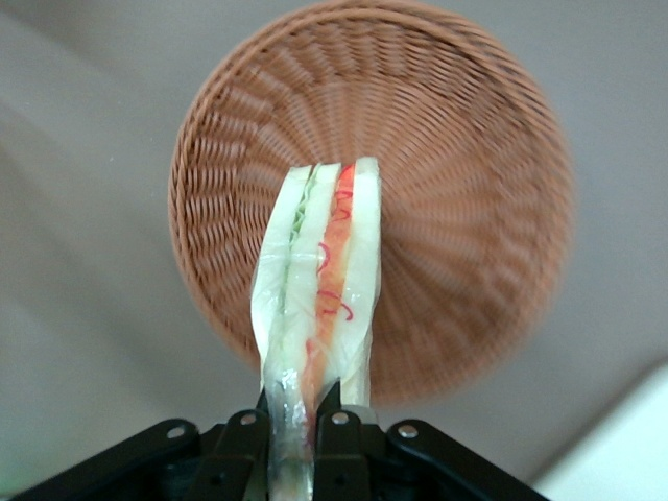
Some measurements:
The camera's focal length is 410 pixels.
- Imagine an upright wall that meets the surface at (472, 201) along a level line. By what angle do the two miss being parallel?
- 85 deg
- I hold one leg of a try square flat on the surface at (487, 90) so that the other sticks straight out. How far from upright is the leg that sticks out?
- 64 deg
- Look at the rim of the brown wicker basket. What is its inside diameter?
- 11 inches
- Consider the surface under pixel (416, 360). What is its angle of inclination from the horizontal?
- 48 deg
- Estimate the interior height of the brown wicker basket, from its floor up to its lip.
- 2 inches
